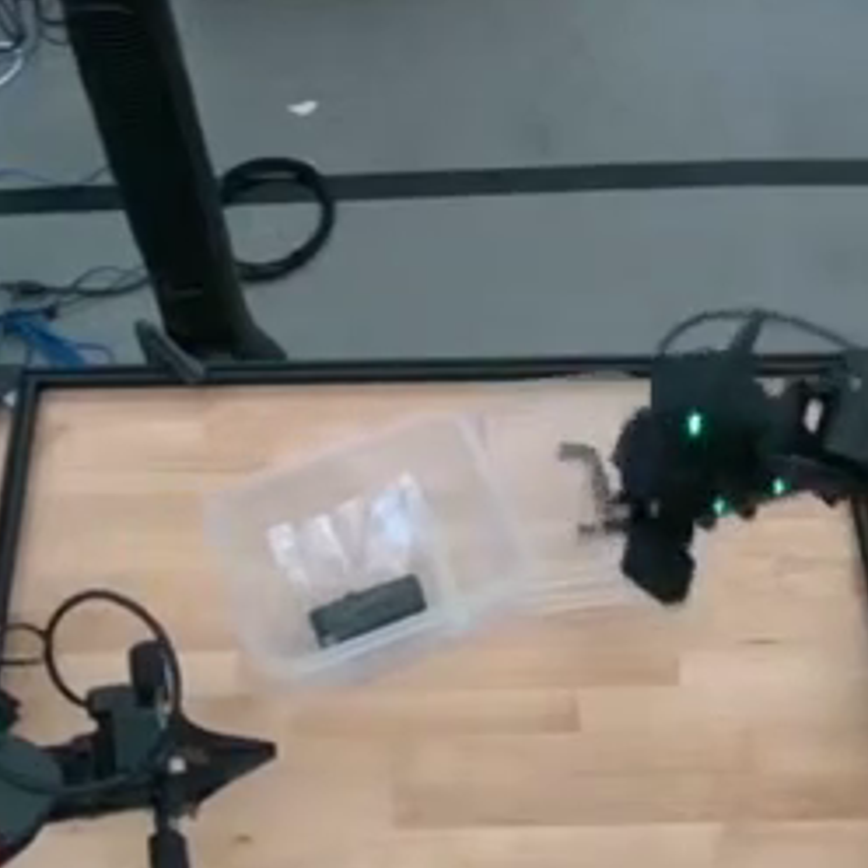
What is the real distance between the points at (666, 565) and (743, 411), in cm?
14.3
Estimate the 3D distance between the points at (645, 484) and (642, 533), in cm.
4.5
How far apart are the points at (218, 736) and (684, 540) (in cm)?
40.1
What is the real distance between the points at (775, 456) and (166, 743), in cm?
49.0
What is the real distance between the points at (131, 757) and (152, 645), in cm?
11.6
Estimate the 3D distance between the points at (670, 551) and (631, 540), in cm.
3.1
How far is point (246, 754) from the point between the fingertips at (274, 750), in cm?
2.2
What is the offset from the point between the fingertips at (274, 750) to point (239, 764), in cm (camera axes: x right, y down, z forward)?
-2.4, 0.7, -1.9
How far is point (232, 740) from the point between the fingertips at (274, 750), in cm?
3.4
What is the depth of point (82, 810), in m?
0.801
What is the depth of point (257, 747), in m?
0.847
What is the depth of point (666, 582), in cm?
87.1
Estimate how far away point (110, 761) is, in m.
0.766
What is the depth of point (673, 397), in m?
0.806
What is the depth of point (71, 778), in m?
0.796
